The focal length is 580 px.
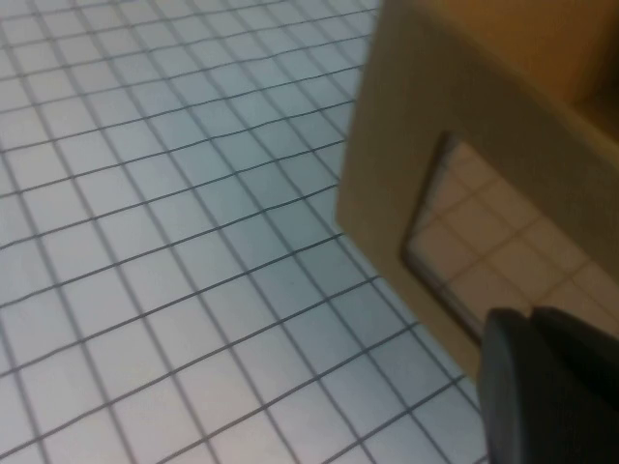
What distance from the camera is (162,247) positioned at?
1.418 ft

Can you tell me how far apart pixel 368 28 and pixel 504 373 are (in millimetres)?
666

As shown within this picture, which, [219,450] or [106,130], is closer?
[219,450]

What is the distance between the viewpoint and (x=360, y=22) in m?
0.70

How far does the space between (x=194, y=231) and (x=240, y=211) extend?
4.2 cm

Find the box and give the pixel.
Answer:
[435, 86]

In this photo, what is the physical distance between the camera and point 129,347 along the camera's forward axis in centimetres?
37.6

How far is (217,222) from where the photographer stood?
0.46 meters

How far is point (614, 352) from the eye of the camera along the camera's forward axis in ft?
0.30

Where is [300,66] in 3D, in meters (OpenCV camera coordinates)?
(-0.002, -0.184, 0.622)

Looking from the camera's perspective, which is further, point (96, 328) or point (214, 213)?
point (214, 213)

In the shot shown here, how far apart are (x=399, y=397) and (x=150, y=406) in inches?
6.25

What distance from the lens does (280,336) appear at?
397mm

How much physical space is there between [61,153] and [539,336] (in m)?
0.46

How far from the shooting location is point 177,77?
578 millimetres

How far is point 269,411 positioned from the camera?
1.186 feet

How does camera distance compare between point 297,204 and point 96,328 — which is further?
point 297,204

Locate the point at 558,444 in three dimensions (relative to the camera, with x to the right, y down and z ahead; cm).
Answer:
(2.7, 2.1, 6.1)
